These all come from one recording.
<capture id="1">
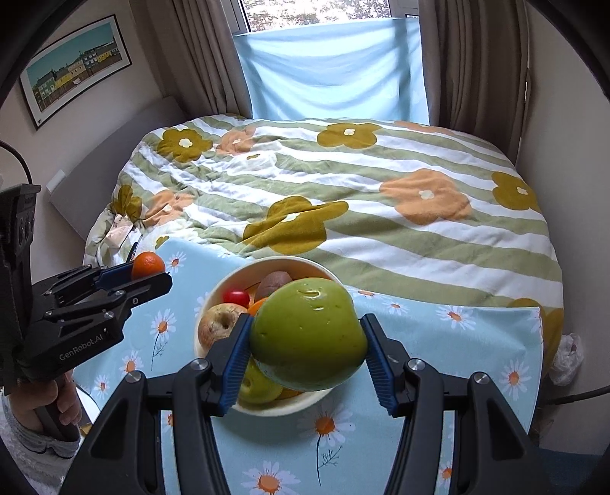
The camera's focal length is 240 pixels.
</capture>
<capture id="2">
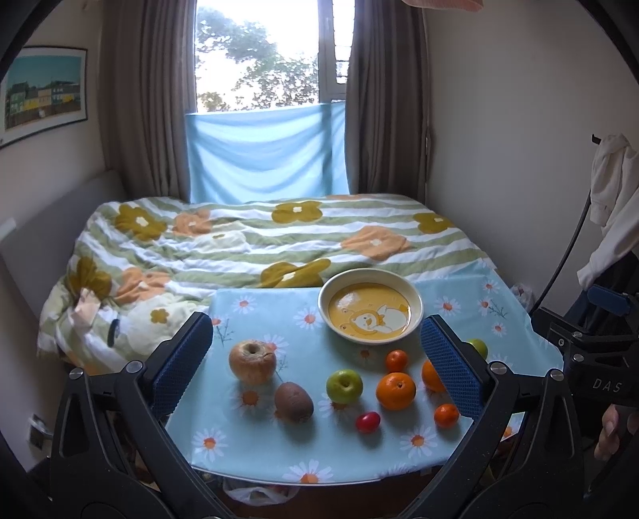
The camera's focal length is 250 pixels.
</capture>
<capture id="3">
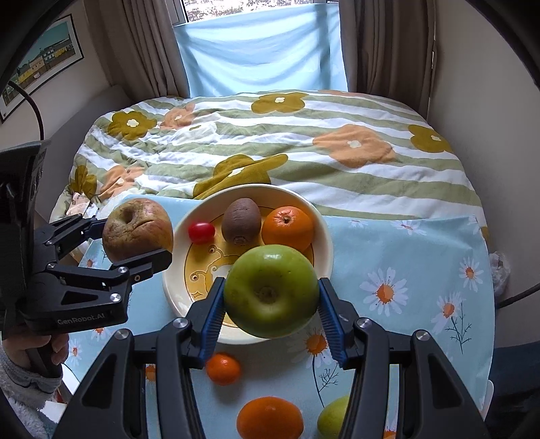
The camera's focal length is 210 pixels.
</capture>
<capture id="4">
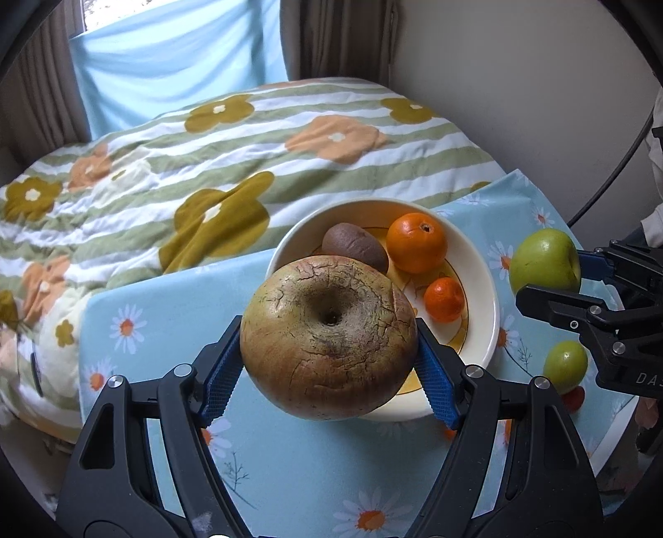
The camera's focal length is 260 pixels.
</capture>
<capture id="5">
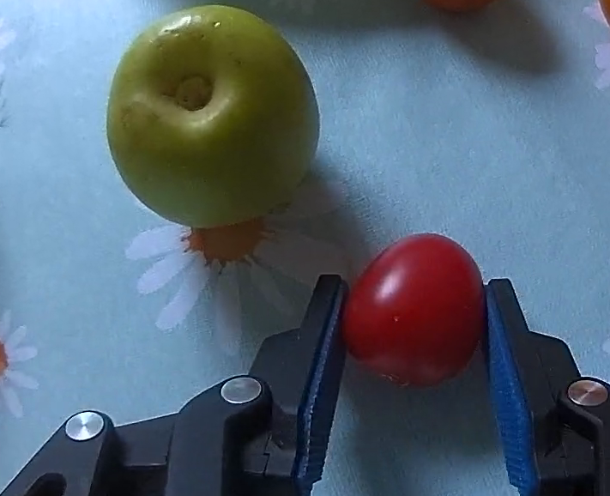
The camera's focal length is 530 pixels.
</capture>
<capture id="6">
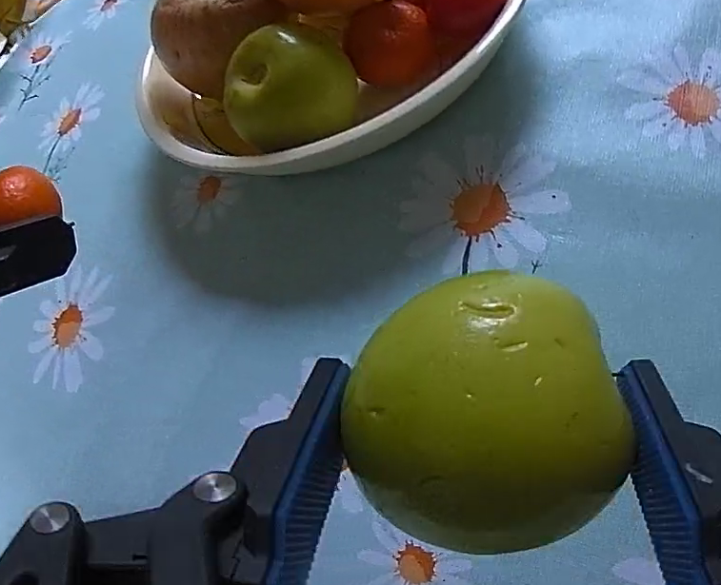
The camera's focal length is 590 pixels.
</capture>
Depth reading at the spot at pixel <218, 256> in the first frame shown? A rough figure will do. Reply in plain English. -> The depth is 38 centimeters.
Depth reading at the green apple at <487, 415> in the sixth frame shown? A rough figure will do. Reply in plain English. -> Maybe 9 centimeters.
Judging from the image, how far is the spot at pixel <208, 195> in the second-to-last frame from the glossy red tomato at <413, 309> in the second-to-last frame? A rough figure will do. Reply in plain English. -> roughly 5 centimeters
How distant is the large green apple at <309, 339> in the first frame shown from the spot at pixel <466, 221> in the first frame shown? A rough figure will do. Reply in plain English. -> Around 64 centimeters, point to point.
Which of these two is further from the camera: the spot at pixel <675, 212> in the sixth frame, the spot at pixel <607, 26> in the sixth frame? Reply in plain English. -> The spot at pixel <607, 26> in the sixth frame sits farther back.
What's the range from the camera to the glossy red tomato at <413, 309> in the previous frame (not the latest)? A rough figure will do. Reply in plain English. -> It's 10 centimeters away.
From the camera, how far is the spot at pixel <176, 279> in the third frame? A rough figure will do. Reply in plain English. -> 23 centimeters.
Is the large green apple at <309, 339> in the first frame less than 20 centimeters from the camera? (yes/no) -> Yes
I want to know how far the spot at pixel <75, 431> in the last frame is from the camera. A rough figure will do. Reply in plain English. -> I'd say 24 centimeters.
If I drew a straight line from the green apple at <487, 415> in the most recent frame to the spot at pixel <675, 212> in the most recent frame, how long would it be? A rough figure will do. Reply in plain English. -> They're about 14 centimeters apart.
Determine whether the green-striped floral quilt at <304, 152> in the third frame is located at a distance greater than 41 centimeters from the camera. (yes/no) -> Yes
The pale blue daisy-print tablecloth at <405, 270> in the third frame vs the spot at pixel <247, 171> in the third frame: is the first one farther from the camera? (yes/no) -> No
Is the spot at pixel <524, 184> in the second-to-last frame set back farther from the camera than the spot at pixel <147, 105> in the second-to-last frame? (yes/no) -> Yes
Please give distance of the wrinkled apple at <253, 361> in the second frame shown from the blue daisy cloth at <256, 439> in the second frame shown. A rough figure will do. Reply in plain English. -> Around 12 centimeters.
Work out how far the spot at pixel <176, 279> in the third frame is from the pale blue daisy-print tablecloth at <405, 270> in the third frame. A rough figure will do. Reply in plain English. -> I'd say 28 centimeters.
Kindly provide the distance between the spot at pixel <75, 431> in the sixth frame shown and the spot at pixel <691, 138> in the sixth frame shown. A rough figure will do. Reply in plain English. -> Somewhere around 29 centimeters.
